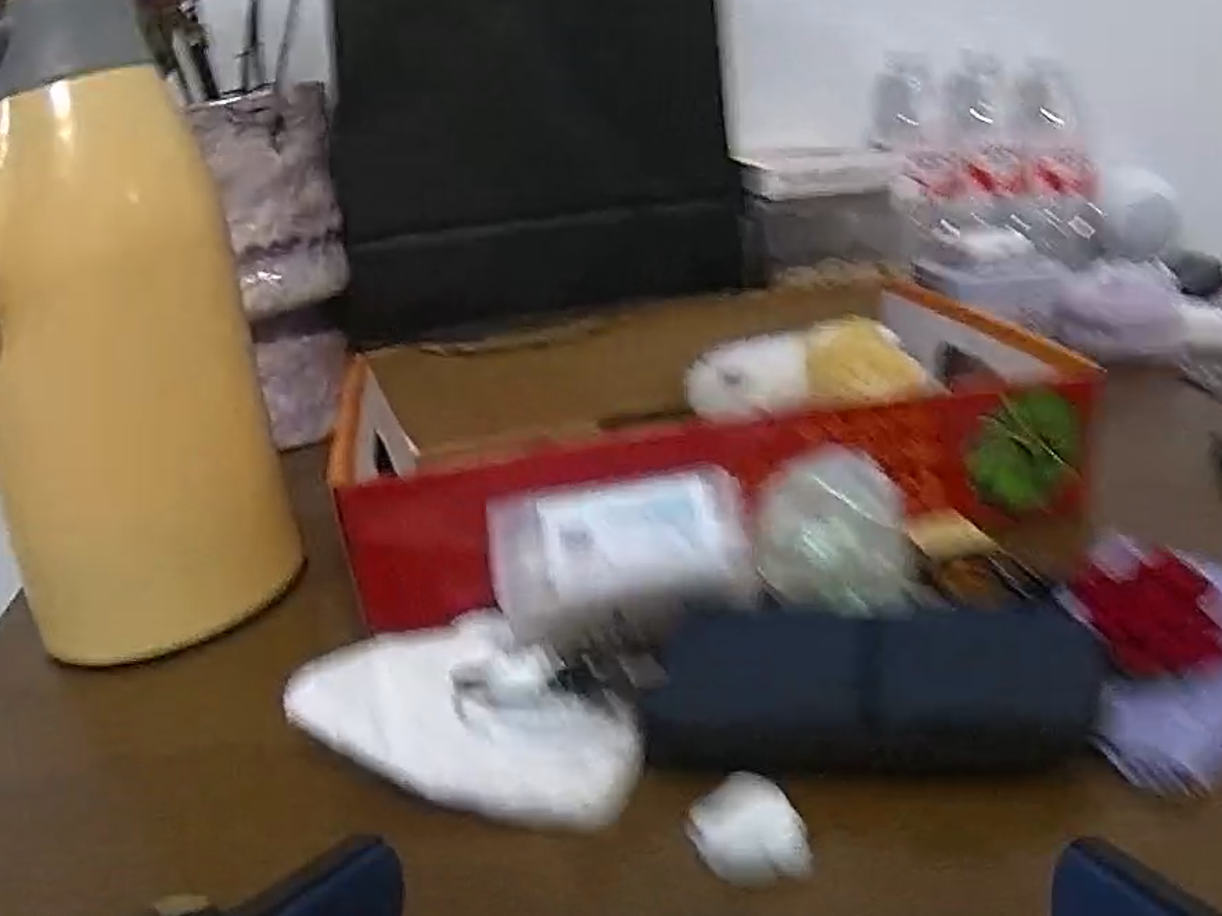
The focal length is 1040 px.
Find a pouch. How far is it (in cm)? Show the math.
Pixel: (869, 688)
Edges: (636, 692), (1104, 689)
Apparent size = √((1104 − 636)² + (692 − 689)²) = 468 px
Physical size ≈ 13.8 cm
Depth = focal length × physical size ÷ apparent size = 1040 × 13.8 ÷ 468 = 30.7 cm
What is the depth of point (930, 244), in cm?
70.1
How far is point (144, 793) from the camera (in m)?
0.31
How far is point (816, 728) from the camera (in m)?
0.29
